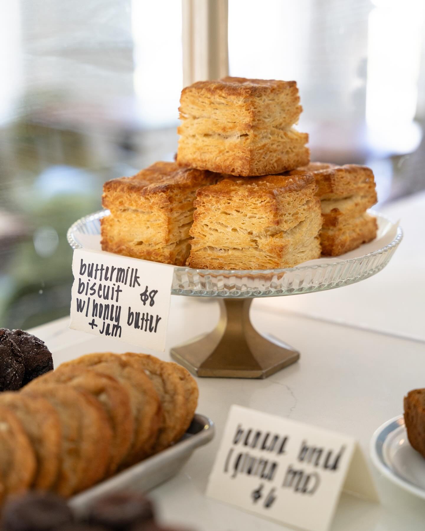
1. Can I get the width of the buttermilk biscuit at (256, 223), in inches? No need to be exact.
about 3 inches
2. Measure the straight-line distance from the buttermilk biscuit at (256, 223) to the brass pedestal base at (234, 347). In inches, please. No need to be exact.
about 5 inches
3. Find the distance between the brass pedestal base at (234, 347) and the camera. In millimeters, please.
about 806 millimeters
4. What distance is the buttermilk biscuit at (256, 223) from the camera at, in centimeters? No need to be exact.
about 73 centimeters
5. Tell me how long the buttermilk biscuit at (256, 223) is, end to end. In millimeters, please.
about 103 millimeters
